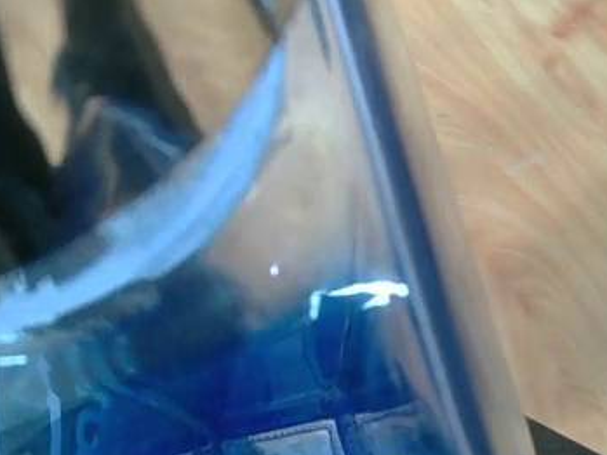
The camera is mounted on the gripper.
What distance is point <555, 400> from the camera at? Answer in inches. 14.8
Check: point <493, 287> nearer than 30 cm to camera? No.
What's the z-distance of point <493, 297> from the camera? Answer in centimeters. 41.1
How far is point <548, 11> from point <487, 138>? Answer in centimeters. 8.7
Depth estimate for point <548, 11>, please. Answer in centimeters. 46.3
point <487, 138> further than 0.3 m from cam Yes.
